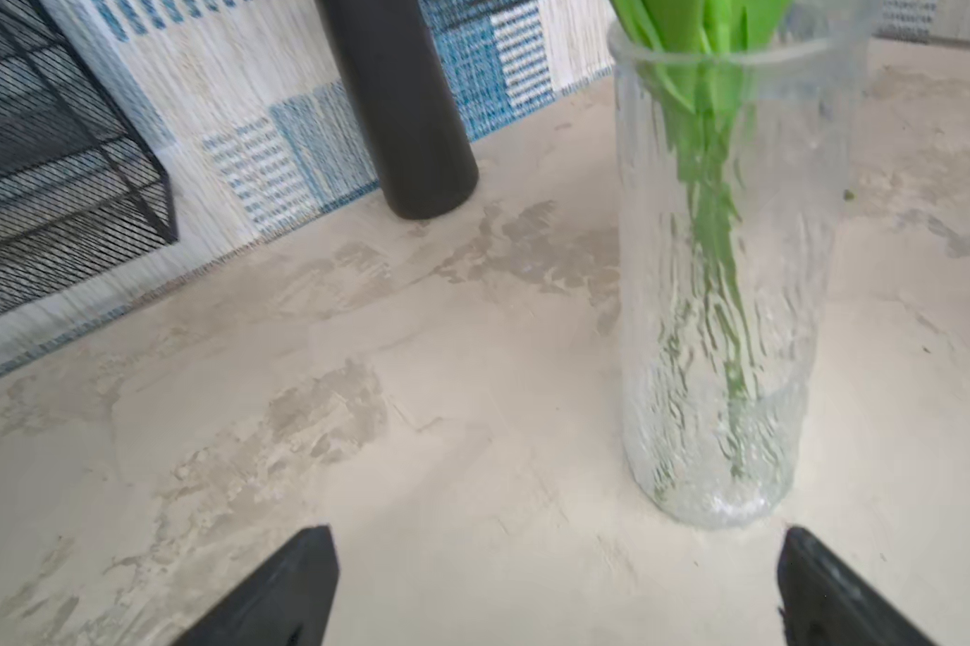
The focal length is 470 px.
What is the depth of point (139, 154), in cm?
41.8
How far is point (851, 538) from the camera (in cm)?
20.9
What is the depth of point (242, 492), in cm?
28.5
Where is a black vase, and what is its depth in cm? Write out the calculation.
Position in the image: (388, 60)
Edges: (346, 93), (439, 59)
Apparent size = √((439 - 346)² + (93 - 59)²) = 99 px
True size ≈ 8.2 cm
Distance from the camera = focal length · true size / apparent size = 470 · 8.2 / 99 = 38.9 cm
